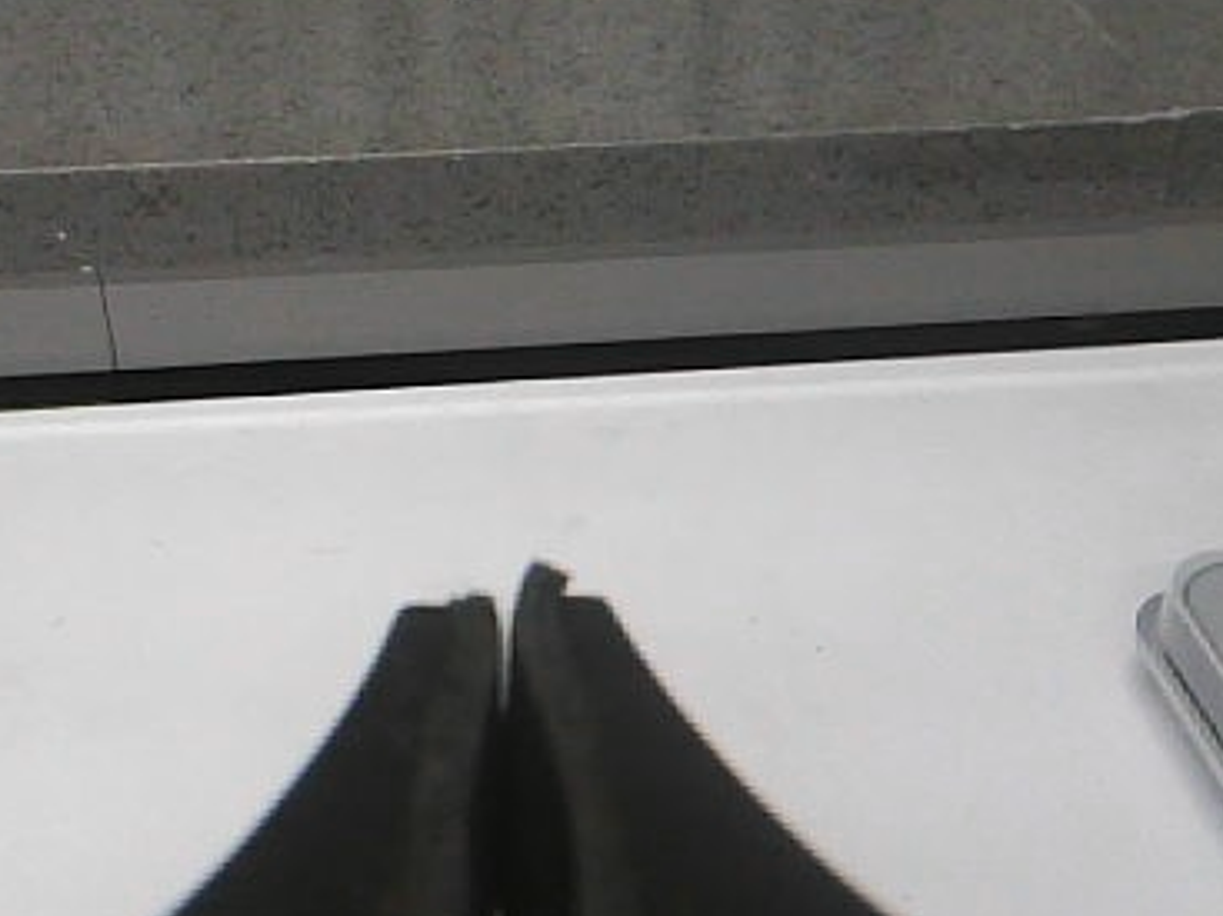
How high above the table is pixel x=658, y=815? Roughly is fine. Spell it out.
twenty-seven centimetres
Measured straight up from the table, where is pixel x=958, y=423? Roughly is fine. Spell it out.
zero centimetres
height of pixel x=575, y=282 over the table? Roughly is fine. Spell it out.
four centimetres
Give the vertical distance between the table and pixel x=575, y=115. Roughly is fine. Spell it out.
ten centimetres
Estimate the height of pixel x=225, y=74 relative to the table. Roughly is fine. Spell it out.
nine centimetres
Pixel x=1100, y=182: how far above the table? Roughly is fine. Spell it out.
seven centimetres
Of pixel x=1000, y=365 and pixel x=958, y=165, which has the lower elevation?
pixel x=1000, y=365
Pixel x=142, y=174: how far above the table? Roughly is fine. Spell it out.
nine centimetres
